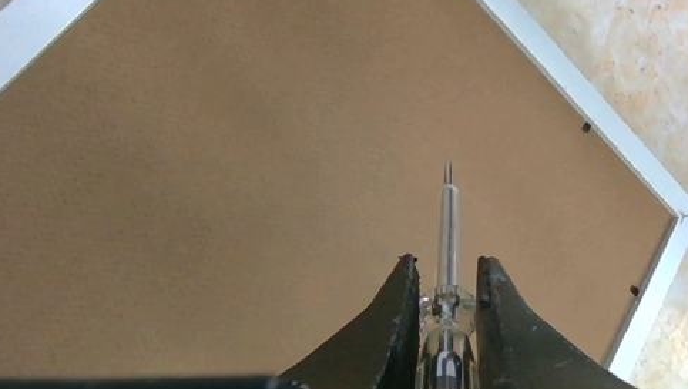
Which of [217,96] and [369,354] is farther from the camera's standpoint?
[217,96]

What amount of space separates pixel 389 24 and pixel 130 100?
0.418 feet

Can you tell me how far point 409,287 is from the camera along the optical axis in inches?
4.94

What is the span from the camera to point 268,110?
0.293 meters

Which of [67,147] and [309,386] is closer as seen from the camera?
[309,386]

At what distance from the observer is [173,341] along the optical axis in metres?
0.267

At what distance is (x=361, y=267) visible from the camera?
0.302 m

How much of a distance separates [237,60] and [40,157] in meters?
0.087

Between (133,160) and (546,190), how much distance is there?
21.6cm

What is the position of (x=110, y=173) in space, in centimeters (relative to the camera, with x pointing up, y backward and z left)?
(0.9, -26.9, 9.3)

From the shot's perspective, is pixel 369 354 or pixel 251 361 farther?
pixel 251 361

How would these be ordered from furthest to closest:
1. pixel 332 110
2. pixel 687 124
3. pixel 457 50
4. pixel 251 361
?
1. pixel 687 124
2. pixel 457 50
3. pixel 332 110
4. pixel 251 361

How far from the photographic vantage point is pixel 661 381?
1.244 ft

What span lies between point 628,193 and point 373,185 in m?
0.179

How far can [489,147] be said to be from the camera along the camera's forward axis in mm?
332

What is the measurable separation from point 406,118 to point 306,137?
53 millimetres

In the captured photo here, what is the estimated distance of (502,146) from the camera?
336 mm

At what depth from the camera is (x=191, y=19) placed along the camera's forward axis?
282 mm

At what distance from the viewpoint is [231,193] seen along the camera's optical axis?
285 mm

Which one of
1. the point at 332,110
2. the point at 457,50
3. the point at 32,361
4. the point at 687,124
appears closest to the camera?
the point at 32,361

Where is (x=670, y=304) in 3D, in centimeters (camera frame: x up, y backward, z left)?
(-7.5, -38.6, -22.0)

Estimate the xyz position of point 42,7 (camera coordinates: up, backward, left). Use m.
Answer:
(0.073, -0.261, 0.115)

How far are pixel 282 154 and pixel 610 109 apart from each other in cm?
21.6
